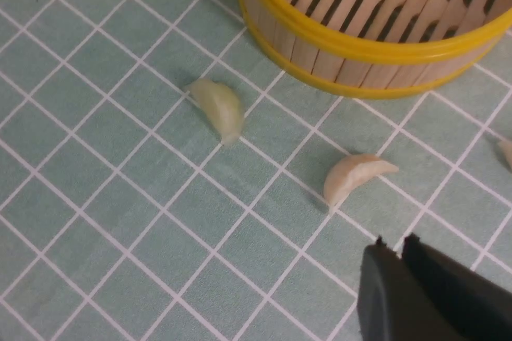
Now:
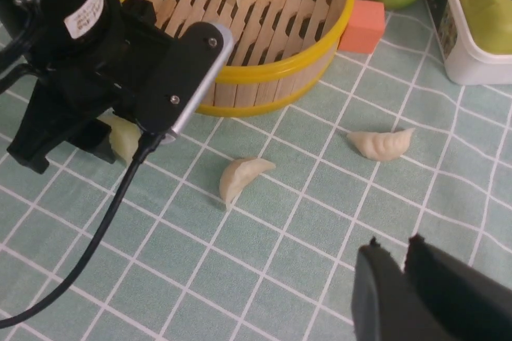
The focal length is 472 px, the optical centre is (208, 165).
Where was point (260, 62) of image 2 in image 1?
[405, 33]
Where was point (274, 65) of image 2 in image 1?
[426, 47]
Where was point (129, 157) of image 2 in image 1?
[225, 130]
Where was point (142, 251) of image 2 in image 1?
[225, 243]
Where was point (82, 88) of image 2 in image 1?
moved
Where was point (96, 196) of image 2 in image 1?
[183, 172]
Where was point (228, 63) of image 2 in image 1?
[363, 30]
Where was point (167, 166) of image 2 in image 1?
[266, 148]
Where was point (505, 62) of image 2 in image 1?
out of view
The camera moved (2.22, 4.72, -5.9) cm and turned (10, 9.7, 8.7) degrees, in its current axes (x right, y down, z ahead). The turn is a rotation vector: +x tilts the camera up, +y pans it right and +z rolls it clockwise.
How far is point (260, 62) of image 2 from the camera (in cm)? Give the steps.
Same point in image 1: (405, 33)
Lens distortion: small
Corrected for the turn = (405, 33) rotated by (-10, -9.7, -8.7) degrees = (298, 103)
Parallax in y = 103 − 62 = 41 px
Pixels from centre = 103 − 165 = -62 px
Depth = (focal length × move down − pixels from centre × move ahead) / parallax = (472 × 4.72 − (-62) × (-5.9)) / 41 = (2227.84 − 365.8) / 41 = 1862.04 / 41 = 45.4 cm
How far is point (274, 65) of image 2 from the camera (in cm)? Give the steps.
Same point in image 1: (426, 47)
Lens distortion: small
Corrected for the turn = (426, 47) rotated by (-10, -9.7, -8.7) degrees = (318, 113)
Parallax in y = 113 − 65 = 48 px
Pixels from centre = 113 − 165 = -52 px
Depth = (focal length × move down − pixels from centre × move ahead) / parallax = (472 × 4.72 − (-52) × (-5.9)) / 48 = (2227.84 − 306.8) / 48 = 1921.04 / 48 = 40.0 cm
